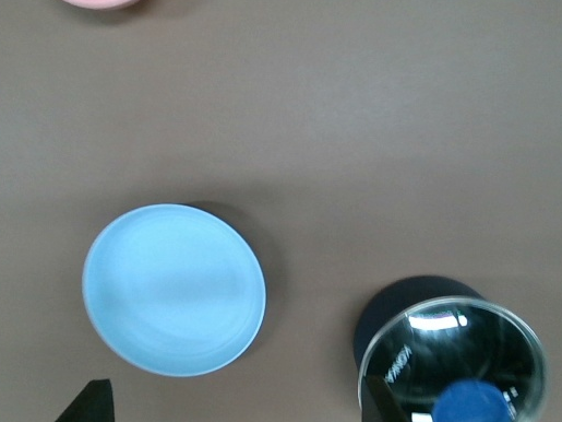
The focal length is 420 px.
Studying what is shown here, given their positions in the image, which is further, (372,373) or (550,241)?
(550,241)

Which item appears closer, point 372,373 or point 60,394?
point 372,373

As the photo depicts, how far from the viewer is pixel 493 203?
0.447 m

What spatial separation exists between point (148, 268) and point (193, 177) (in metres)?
0.114

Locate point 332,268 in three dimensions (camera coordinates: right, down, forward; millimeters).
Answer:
(56, 63, 464)

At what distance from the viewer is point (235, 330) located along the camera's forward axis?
1.525 ft

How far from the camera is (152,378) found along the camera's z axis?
492 mm

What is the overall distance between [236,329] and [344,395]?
0.151m

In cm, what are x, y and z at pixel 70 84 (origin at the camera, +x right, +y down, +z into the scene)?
(-22.2, -13.3, 44.1)

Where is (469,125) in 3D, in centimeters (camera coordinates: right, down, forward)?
(19.0, -8.6, 43.5)

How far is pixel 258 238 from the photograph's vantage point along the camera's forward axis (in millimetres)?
464

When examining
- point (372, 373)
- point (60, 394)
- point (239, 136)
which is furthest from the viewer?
point (60, 394)

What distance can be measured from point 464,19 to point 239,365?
1.425 ft

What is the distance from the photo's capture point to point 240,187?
1.497 feet

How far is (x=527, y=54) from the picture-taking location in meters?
0.422

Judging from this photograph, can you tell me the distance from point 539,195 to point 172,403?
1.552 ft

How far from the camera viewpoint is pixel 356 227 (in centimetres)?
45.6

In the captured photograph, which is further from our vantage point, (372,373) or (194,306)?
(194,306)

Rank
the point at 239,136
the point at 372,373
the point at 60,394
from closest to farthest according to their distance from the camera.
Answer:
the point at 372,373 → the point at 239,136 → the point at 60,394

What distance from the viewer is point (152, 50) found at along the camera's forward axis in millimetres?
434

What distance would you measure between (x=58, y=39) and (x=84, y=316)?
1.001ft

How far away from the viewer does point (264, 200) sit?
1.499ft

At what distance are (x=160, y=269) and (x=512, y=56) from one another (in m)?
0.422
